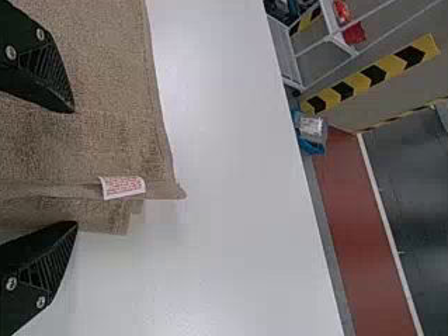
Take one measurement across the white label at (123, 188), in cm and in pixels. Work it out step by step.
Physical size ≈ 3.2 cm
Opposite edges: (101, 188), (145, 188)
Size in pixels = 145 - 101 = 44 px
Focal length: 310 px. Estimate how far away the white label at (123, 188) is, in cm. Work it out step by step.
Distance from the camera = focal length × physical size / size in pixels = 310 × 3.2 / 44 = 22.5 cm
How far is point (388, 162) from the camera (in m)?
3.086
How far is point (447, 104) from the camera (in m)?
5.311
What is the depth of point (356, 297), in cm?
203.0
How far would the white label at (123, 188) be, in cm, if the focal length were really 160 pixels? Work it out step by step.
Distance from the camera = focal length × physical size / size in pixels = 160 × 3.2 / 44 = 11.6 cm
